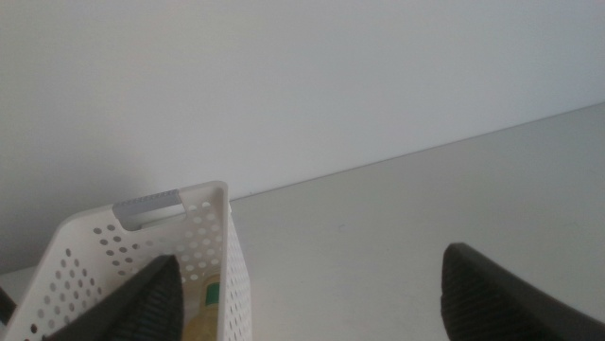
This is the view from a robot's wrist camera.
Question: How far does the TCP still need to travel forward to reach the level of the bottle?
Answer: Approximately 0.245m.

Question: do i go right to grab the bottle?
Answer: Nope.

